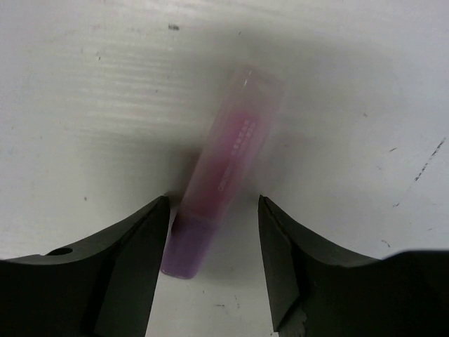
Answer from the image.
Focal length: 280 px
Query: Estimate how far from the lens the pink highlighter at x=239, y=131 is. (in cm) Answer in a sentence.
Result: The camera is 12.0 centimeters from the pink highlighter at x=239, y=131.
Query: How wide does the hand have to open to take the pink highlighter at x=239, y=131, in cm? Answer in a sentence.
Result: I'd say 2.4 centimeters.
